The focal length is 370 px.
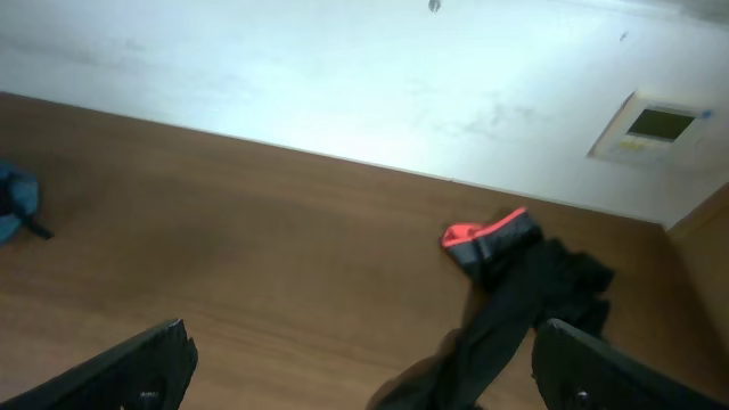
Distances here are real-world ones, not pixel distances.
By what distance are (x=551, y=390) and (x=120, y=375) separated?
0.306ft

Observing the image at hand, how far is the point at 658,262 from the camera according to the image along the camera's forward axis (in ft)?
2.301

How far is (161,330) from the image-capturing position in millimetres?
83

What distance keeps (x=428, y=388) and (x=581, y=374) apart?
0.451 m

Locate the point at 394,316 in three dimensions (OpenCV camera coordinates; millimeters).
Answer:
(51, 172, 566)

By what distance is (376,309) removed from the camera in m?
0.570

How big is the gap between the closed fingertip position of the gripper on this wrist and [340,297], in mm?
494

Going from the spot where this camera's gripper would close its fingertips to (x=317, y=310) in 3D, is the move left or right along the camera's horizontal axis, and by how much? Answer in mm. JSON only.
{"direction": "left", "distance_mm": 66}

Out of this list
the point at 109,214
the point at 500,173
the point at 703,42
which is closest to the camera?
the point at 703,42

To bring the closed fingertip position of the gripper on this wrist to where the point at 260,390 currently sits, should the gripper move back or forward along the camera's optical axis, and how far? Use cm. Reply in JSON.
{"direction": "forward", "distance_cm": 38.2}

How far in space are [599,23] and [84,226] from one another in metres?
0.870

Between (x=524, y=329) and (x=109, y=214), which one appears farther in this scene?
(x=109, y=214)

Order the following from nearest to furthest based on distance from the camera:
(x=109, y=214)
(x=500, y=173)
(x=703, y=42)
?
(x=703, y=42)
(x=109, y=214)
(x=500, y=173)

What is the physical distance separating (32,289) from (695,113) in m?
1.064

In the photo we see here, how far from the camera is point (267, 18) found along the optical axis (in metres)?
0.612

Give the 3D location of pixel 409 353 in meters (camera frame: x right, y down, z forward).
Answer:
(0.069, 0.215, 0.529)

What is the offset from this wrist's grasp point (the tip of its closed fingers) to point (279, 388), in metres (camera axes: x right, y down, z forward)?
(-0.106, 0.207, 0.386)

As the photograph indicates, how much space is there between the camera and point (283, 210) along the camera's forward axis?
0.682 meters

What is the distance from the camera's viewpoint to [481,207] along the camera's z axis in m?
0.741

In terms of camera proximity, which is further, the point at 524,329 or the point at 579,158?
the point at 579,158

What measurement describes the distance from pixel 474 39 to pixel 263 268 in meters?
0.495

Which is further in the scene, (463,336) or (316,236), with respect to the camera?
(316,236)

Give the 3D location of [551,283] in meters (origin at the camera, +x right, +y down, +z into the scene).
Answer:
(0.297, 0.123, 0.572)

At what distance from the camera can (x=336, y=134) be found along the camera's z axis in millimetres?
755

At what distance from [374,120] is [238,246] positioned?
0.342 metres

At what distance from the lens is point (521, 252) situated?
0.621 metres

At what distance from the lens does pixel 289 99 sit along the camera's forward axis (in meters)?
0.716
